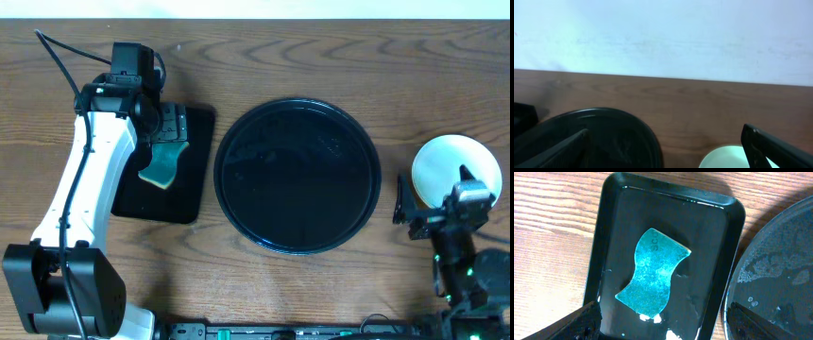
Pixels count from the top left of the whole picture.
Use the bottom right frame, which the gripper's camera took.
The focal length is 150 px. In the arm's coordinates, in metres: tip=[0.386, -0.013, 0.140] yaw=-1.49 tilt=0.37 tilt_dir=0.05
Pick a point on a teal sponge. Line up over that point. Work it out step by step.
Teal sponge: pixel (653, 272)
Going straight down, the gripper lands at: (663, 273)
Offset right in the picture ≈ -0.014 m
Offset up in the picture ≈ 0.002 m
Picture right, in the arm's axes = (cos(yaw), sin(yaw)) = (cos(-1.49), sin(-1.49)) = (0.081, -0.997)
Picture up, in the arm's axes = (-sin(yaw), cos(yaw)) = (0.997, 0.081)
Move = offset right × picture right + offset up × picture up = -0.014 × (0.081, -0.997) + 0.002 × (0.997, 0.081) = (0.001, 0.014) m
Goal = tip + move = (0.386, -0.013) + (0.001, 0.014) = (0.387, 0.001) m
Length of the move = √(0.001² + 0.014²) = 0.014 m
Lined up before moving (within 0.02 m)? 0.014 < 0.02, so yes
